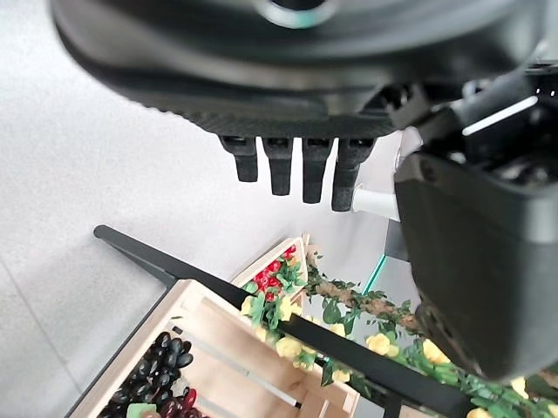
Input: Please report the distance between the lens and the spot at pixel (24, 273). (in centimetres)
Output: 50.1
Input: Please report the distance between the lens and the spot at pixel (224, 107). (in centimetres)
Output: 6.2
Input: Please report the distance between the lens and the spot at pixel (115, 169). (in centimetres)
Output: 59.4
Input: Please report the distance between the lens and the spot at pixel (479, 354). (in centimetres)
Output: 7.2
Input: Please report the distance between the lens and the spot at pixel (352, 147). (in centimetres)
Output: 11.5
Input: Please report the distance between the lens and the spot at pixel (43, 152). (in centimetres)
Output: 48.7
